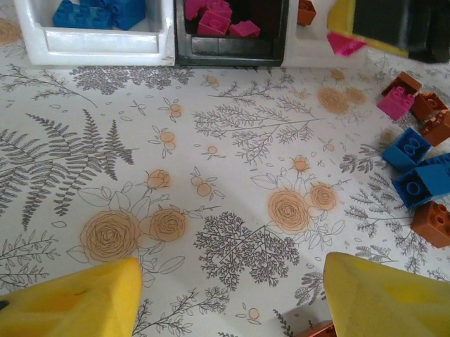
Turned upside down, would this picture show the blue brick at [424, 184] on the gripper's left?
Yes.
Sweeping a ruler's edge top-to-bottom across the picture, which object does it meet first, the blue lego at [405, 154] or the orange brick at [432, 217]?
The blue lego.
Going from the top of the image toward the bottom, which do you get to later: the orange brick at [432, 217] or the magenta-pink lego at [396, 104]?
The orange brick.
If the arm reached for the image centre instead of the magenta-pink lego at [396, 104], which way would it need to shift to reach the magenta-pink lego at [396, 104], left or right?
Right.
